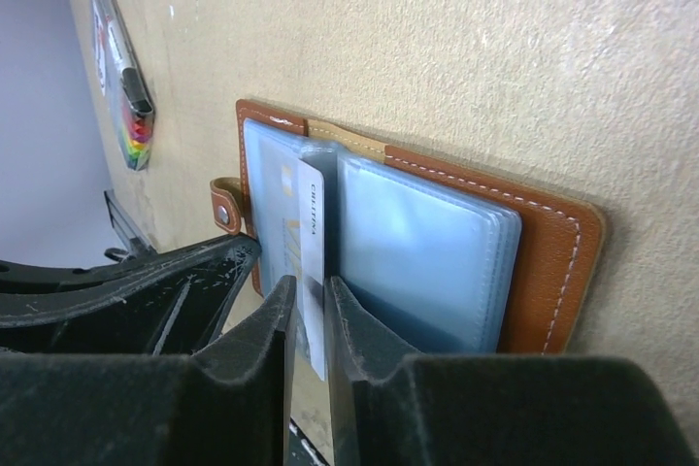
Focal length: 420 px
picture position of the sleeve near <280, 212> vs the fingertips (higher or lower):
higher
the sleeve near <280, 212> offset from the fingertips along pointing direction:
3.2 cm
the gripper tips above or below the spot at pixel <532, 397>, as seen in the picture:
above
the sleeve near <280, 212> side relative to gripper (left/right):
left
